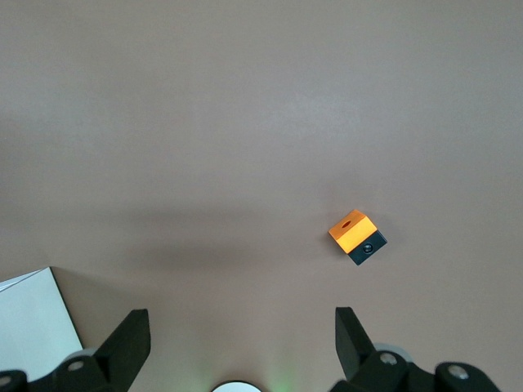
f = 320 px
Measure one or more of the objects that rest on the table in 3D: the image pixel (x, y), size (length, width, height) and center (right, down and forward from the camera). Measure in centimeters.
- orange and black block: [355, 233]; [7.3, 7.1, 7.9]; [18.0, 7.4, 61.1] cm

